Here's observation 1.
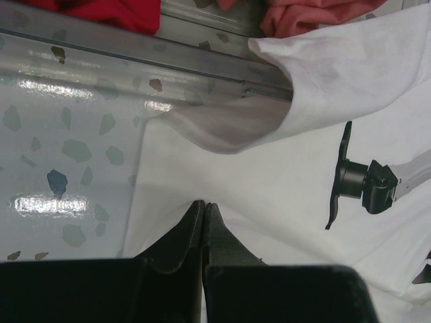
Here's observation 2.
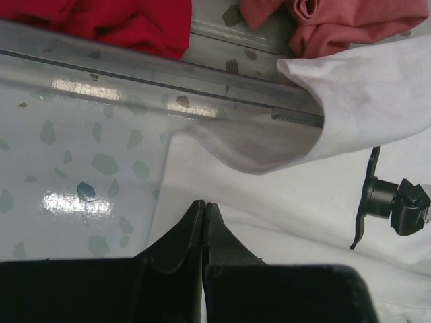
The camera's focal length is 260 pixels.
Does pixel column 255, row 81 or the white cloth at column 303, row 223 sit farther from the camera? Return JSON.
{"result": "white cloth at column 303, row 223"}
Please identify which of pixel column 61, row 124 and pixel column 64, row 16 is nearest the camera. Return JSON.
{"result": "pixel column 64, row 16"}
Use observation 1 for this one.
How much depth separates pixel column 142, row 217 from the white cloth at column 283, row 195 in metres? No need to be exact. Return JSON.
{"result_m": 0.04}
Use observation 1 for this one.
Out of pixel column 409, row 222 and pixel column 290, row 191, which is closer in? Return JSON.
{"result": "pixel column 290, row 191"}
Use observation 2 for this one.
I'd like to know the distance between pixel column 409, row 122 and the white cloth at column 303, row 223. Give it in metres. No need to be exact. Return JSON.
{"result_m": 0.13}
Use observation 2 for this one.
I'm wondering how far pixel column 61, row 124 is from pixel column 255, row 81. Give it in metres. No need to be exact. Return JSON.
{"result_m": 0.14}
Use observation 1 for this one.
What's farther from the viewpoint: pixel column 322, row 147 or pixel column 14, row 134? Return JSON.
{"result": "pixel column 322, row 147"}
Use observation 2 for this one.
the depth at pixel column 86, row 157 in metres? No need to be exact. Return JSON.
{"result_m": 0.19}
